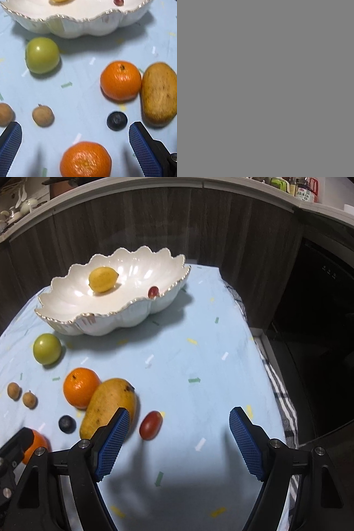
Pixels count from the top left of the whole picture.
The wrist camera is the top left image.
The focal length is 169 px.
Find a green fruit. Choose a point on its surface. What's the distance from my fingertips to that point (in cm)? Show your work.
Where the fingertips would meet: pixel (75, 123), depth ≈ 13.1 cm
Green fruit: pixel (42, 59), depth ≈ 19.9 cm
Forward = object depth - fingertip depth = 19.9 - 13.1 = 6.8 cm
Right of the fingertips ≈ -3.9 cm
Down from the fingertips ≈ -5.9 cm
Straight-line distance = sqrt(forward^2 + right^2 + down^2) = sqrt(6.8^2 + (-3.9)^2 + (-5.9)^2) = 9.8 cm
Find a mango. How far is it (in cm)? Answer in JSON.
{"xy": [161, 93], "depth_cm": 15.7}
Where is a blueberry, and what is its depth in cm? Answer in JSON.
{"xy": [117, 120], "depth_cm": 16.6}
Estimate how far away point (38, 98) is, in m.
0.203
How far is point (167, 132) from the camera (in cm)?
15.9
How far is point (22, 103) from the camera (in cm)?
20.0
